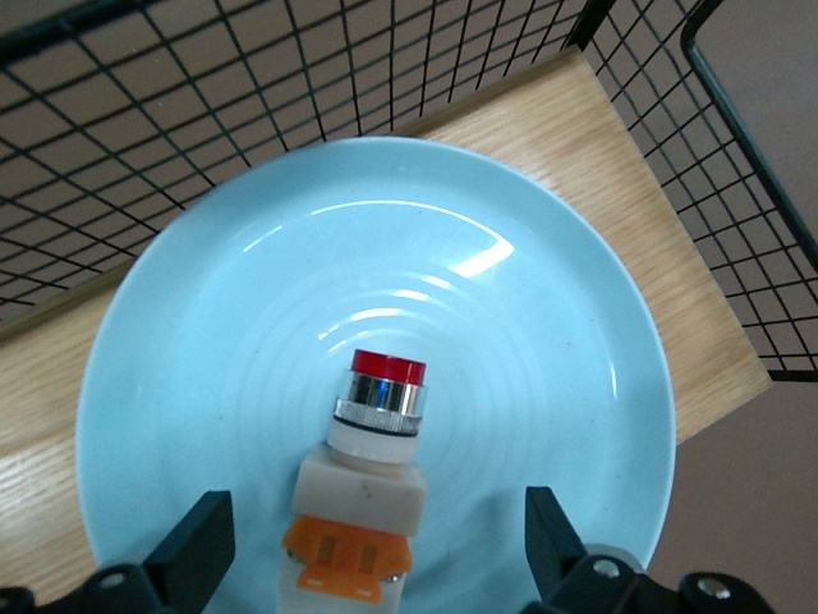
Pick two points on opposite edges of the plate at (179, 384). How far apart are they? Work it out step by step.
Actual size ≈ 20.3 cm
Opposite edges: (84, 376), (667, 376)
Size in pixels = 667 - 84 = 583 px
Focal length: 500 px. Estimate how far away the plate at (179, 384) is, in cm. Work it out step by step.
Distance = focal length × actual size / size in pixels = 500 × 20.3 / 583 = 17.4 cm
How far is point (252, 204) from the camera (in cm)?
17.7
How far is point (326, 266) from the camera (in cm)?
18.7
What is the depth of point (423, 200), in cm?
19.3
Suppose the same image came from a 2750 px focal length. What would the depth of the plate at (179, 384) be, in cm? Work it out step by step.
Distance = focal length × actual size / size in pixels = 2750 × 20.3 / 583 = 95.8 cm
